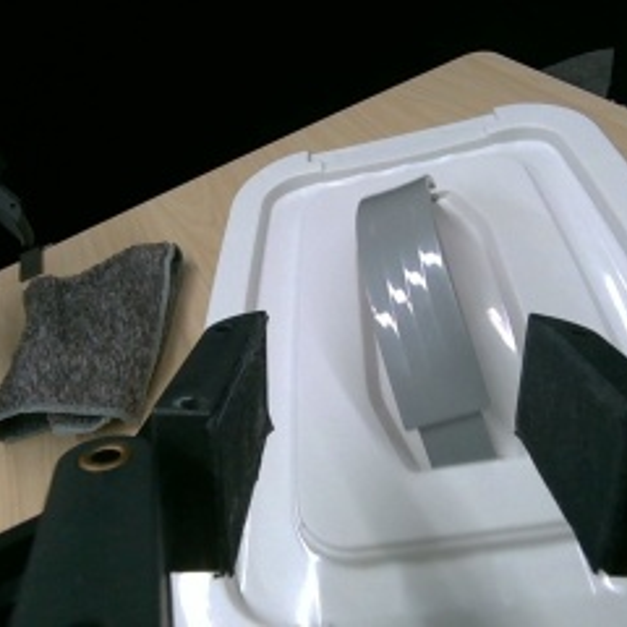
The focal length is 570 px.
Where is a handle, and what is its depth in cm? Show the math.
Position in the image: (414, 325)
Edges: (377, 339), (463, 316)
Span in the image = sqrt((463 - 377)^2 + (339 - 316)^2) = 89 px
True span ≈ 2.6 cm
Distance from the camera = focal length * true span / span in the image = 570 * 2.6 / 89 = 16.7 cm
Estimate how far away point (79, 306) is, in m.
0.40
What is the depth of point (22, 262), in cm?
53.0
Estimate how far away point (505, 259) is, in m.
0.21
